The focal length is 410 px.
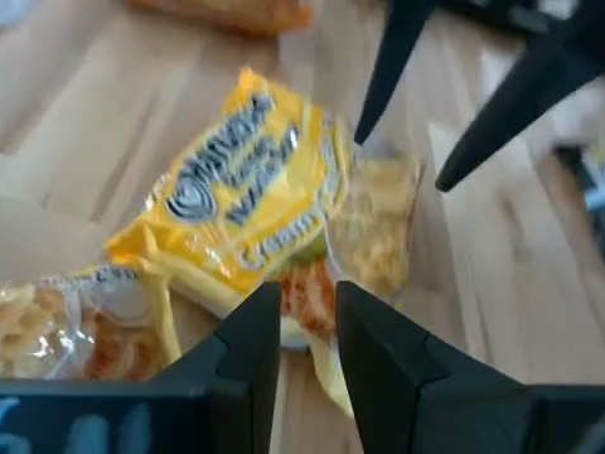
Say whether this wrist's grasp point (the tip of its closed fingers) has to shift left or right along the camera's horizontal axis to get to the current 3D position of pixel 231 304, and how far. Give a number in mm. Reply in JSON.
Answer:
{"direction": "left", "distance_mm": 28}

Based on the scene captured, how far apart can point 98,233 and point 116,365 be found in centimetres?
7.0

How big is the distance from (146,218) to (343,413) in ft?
0.340

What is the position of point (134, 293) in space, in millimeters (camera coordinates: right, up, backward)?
(-53, -21, -124)

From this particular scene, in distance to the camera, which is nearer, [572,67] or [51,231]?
[572,67]

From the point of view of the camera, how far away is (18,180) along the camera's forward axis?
0.541 feet

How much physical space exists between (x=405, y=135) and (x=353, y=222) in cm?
13.6

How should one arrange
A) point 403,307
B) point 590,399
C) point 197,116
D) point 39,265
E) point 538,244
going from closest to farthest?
1. point 590,399
2. point 39,265
3. point 403,307
4. point 197,116
5. point 538,244

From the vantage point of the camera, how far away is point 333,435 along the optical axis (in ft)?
0.493

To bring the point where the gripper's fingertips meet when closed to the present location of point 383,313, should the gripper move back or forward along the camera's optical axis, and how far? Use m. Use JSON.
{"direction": "back", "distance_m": 0.024}

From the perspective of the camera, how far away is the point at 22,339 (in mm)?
100

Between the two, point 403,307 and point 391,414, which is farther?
point 403,307

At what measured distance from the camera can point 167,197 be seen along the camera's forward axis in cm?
14.8

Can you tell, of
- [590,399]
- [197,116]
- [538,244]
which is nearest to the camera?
[590,399]

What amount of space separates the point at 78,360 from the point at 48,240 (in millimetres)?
71

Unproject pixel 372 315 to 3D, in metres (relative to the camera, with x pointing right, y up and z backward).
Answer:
(0.014, -0.018, -0.084)

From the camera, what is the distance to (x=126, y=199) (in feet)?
0.583

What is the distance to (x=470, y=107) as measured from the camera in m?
0.336

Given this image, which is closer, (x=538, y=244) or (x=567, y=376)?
(x=567, y=376)

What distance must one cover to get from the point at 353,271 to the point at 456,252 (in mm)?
96

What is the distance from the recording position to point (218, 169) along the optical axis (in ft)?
0.519

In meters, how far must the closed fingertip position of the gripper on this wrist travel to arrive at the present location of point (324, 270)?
0.046

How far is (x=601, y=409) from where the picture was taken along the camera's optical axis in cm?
3.7

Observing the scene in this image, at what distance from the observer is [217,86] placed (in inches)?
9.67

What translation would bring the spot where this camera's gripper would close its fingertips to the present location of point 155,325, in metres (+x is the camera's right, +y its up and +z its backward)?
(-0.050, -0.011, -0.017)

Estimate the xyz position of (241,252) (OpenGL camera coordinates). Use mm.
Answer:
(-22, -9, -147)

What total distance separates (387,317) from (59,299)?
89 mm
